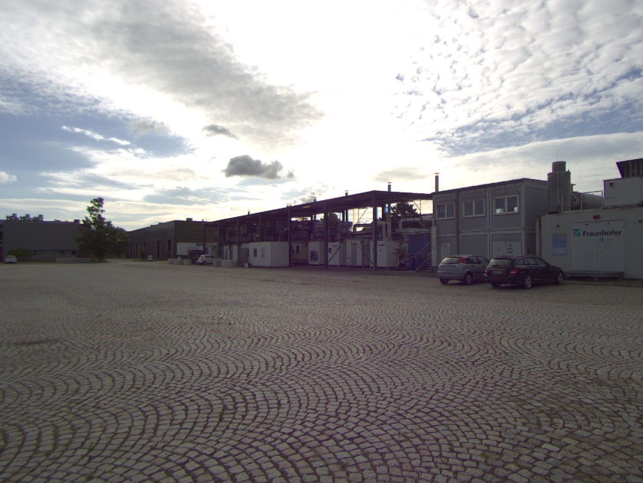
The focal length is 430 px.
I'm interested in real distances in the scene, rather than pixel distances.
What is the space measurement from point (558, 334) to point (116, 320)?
8438 millimetres

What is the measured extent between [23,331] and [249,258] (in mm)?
47004

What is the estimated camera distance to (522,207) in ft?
86.0

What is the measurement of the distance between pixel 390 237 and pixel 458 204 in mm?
11412

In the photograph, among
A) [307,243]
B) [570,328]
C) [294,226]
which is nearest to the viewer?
[570,328]

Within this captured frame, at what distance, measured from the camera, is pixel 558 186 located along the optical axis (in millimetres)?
24699

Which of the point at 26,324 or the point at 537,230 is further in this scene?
the point at 537,230

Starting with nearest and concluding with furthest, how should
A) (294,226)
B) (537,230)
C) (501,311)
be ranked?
(501,311), (537,230), (294,226)

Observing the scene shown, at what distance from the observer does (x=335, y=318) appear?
8471 millimetres

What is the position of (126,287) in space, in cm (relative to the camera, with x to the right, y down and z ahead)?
(-804, 181, 1805)

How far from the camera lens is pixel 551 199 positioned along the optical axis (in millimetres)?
24992

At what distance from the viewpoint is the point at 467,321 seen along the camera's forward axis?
27.3ft

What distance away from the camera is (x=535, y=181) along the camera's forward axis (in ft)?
88.8

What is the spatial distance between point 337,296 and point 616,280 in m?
14.5

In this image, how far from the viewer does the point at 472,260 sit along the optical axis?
22173mm

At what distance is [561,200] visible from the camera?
24687 mm

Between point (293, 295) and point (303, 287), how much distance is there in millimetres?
3892

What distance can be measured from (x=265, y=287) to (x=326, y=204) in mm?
38041

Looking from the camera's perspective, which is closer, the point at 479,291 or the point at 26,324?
the point at 26,324

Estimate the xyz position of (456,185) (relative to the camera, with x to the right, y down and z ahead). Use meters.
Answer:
(9.45, -3.74, 30.05)

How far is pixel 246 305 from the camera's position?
1103 cm

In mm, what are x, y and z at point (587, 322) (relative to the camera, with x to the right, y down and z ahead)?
(5149, 1502, 8179)
